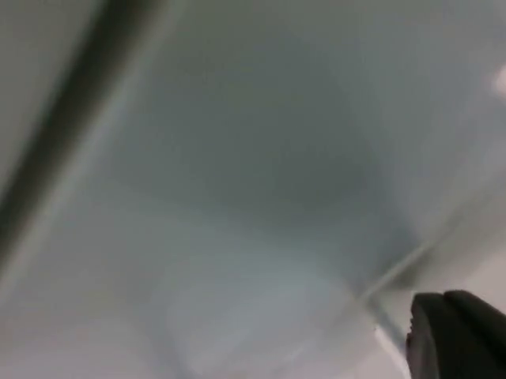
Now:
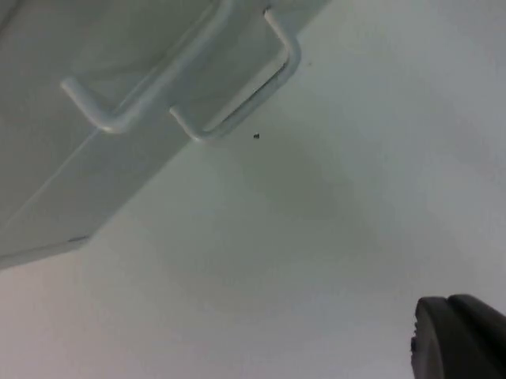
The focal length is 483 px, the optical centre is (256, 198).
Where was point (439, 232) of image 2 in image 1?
out of view
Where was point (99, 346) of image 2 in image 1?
out of view
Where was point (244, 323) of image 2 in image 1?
out of view
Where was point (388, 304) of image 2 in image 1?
out of view
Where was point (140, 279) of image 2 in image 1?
out of view
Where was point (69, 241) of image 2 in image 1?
out of view
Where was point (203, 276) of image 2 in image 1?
out of view
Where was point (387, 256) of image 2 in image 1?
out of view
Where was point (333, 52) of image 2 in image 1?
out of view
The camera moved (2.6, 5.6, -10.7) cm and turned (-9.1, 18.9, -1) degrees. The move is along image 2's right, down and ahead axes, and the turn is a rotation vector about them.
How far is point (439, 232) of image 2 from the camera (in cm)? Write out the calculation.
In image 1: out of view, so can't triangulate
Estimated depth ≈ 26.3 cm
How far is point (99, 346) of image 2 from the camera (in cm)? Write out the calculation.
In image 1: out of view, so can't triangulate
Estimated depth ≈ 34.9 cm
